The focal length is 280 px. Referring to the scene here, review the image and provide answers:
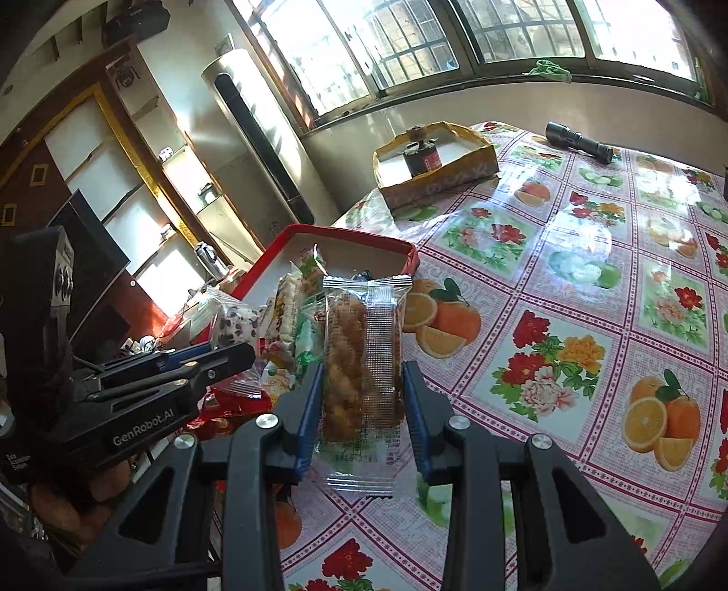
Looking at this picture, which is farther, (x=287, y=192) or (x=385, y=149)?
(x=287, y=192)

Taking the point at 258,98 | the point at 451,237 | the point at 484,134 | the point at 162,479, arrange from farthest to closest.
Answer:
1. the point at 258,98
2. the point at 484,134
3. the point at 451,237
4. the point at 162,479

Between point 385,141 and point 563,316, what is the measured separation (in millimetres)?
1620

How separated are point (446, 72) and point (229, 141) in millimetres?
1536

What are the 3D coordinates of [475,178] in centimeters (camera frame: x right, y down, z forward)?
(16.4, -17.5, 35.4)

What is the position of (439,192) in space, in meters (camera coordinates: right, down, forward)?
(0.112, -0.154, 0.372)

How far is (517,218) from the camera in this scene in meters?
0.299

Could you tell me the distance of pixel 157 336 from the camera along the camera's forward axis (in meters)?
1.712

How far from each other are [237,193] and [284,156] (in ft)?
1.531

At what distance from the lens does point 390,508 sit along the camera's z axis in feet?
0.535

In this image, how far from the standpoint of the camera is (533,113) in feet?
2.683

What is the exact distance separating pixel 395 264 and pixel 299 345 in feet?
0.418

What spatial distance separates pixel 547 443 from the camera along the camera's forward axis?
6.1 cm

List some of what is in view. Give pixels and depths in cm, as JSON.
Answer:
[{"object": "worktop", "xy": [569, 282], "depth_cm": 22.2}]

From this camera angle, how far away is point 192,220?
1670 millimetres

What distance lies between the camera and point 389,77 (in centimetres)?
132.7

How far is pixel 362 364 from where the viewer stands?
11.9 cm
